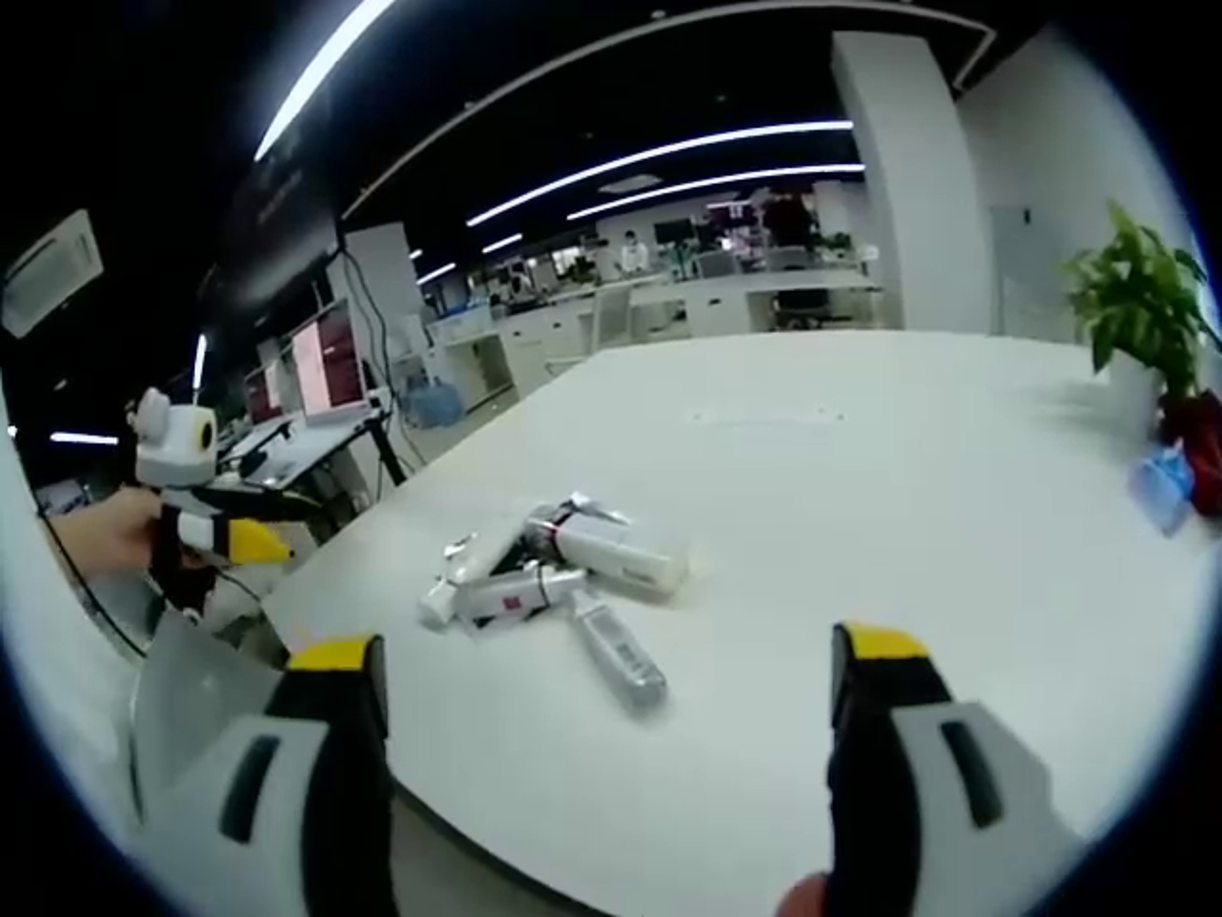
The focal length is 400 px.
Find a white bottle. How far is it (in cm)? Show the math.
Location: (625, 553)
Endpoints: (598, 571), (614, 522)
Apparent size = √((614 - 598)² + (571 - 522)²) = 52 px
True size ≈ 4.6 cm
Distance from the camera = focal length · true size / apparent size = 400 · 4.6 / 52 = 35.4 cm
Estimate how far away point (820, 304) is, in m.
2.799
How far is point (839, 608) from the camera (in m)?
0.249
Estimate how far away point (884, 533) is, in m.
0.295
